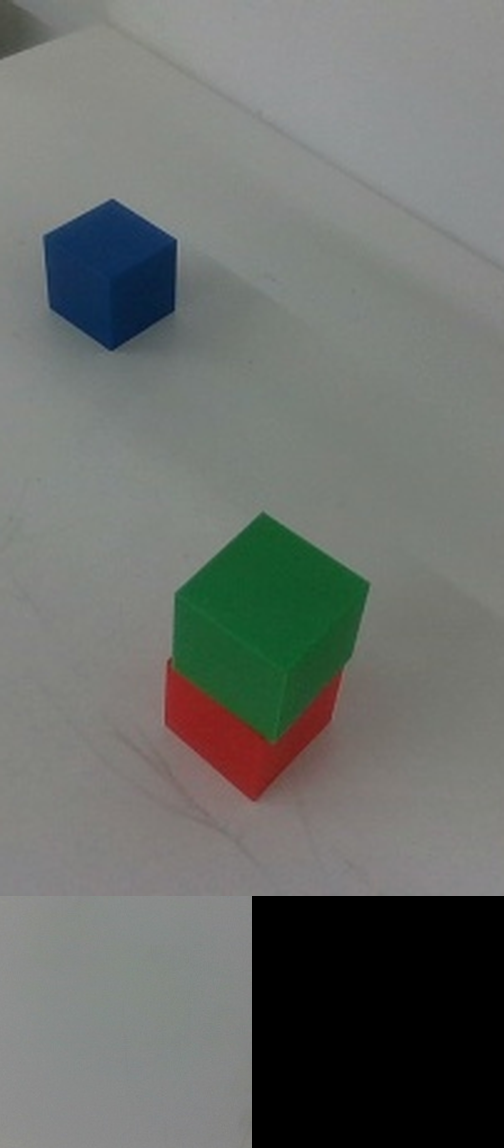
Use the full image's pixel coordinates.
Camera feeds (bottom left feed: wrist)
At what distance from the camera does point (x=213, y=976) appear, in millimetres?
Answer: 293 millimetres
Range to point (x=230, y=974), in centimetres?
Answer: 29.3 centimetres
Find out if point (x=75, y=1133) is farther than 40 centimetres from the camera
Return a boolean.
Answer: False
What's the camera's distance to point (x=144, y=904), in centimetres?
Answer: 29.3 centimetres
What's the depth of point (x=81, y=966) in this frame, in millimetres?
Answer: 298 millimetres
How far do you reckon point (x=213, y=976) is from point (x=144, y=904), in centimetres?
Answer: 5.8 centimetres
